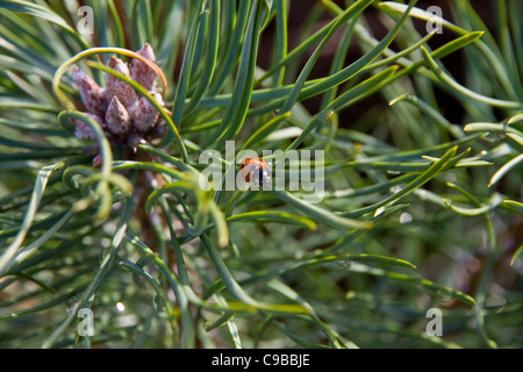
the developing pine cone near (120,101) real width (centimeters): 2
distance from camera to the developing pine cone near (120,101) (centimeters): 15
